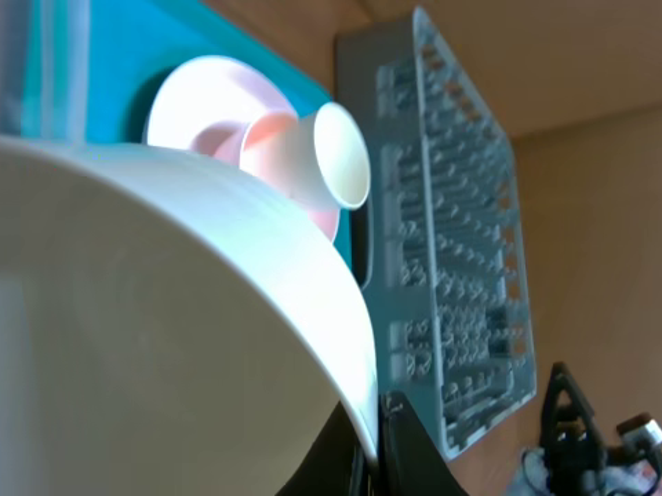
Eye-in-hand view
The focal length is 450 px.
[request] For the spot at column 472, row 172 and the spot at column 259, row 109, whose distance to the camera is larger?
[reply] The spot at column 472, row 172.
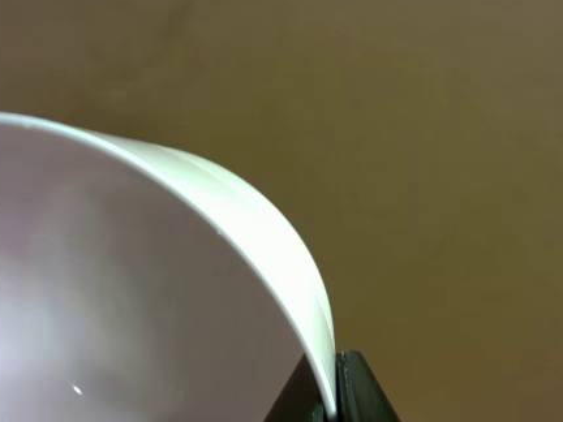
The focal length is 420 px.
[request] For the spot at column 418, row 305 and the spot at column 172, row 319, whose distance to the camera is larger?
[reply] The spot at column 418, row 305.
